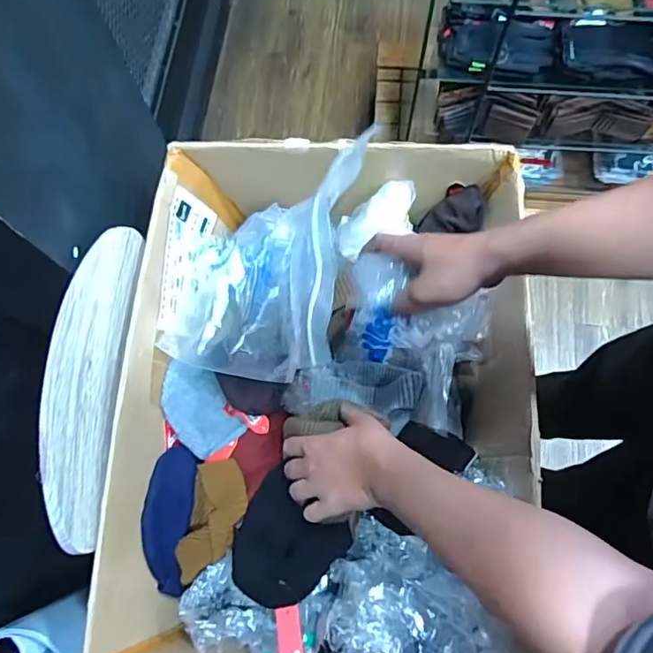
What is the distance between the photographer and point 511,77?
1.08 meters

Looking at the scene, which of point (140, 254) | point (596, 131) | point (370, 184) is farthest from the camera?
point (596, 131)

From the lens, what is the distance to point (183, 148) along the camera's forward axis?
76.0 cm

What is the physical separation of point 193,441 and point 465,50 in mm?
917

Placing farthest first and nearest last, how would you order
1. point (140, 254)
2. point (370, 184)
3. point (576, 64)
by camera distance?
1. point (576, 64)
2. point (370, 184)
3. point (140, 254)

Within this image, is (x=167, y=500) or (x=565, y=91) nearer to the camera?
(x=167, y=500)

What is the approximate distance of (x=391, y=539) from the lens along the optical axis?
0.64 meters

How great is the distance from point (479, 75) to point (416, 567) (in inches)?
37.66

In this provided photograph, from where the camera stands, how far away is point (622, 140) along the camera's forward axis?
49.84 inches

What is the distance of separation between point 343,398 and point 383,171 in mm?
343

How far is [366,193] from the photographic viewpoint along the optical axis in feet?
2.68

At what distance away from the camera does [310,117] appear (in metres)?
1.67

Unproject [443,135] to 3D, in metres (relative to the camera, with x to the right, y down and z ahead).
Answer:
(0.279, -0.454, 1.237)

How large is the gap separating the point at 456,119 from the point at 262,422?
0.85 meters

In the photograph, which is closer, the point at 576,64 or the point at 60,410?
the point at 60,410

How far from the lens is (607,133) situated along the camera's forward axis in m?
1.24

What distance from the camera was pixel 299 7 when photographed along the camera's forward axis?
1.87m

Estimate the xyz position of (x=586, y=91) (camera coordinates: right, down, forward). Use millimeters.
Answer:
(559, -505, 1113)

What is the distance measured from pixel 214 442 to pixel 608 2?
1.24 m

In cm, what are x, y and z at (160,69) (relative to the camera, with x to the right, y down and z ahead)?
(-41.8, -64.7, 132.0)

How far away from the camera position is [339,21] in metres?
1.80

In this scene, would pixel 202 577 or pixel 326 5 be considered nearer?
pixel 202 577

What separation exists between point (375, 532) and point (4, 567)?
640mm
